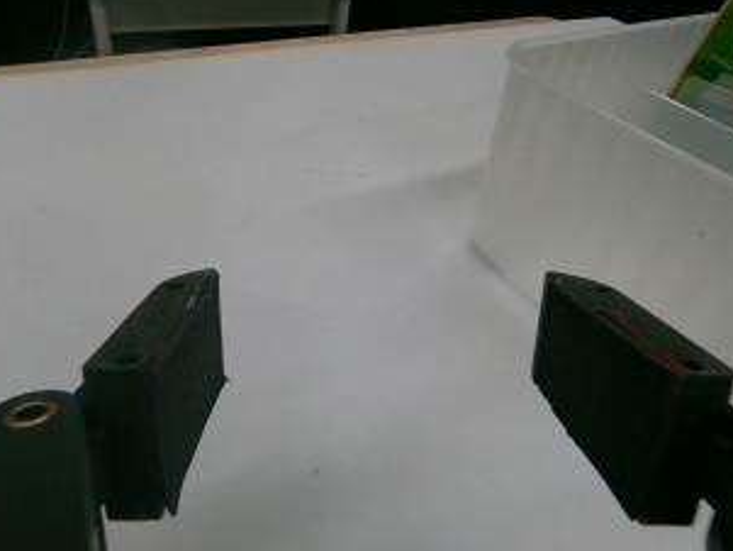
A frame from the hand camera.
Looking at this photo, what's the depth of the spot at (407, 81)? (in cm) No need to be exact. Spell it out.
forty-one centimetres
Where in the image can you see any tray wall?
(651, 218)
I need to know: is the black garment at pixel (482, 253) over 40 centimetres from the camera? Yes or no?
black garment not visible
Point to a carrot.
not in frame
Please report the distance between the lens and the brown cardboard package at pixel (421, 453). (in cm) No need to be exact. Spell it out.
no brown cardboard package visible
